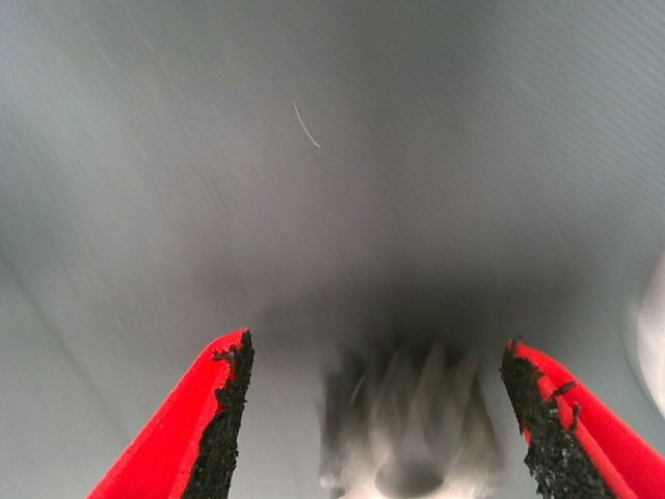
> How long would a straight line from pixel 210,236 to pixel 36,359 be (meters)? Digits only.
0.069
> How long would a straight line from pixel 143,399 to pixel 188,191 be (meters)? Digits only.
0.075
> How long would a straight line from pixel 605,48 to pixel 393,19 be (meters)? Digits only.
0.041
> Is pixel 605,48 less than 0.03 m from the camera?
No
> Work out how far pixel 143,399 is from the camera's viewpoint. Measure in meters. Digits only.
0.126
